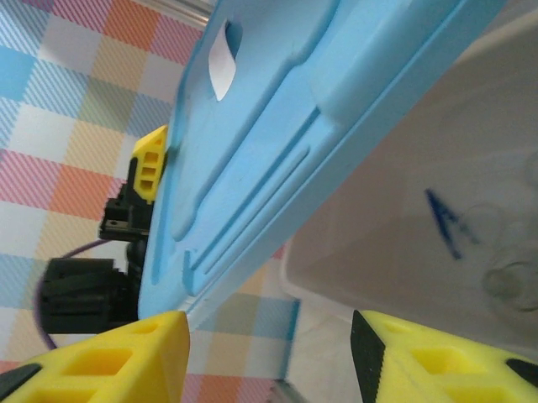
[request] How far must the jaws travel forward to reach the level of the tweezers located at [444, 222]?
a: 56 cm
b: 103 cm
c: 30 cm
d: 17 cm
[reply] c
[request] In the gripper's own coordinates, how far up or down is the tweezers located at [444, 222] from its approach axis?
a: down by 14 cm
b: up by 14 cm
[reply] a
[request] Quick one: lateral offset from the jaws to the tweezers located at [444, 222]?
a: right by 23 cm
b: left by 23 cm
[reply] a
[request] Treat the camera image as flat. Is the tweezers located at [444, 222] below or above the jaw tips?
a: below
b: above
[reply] b
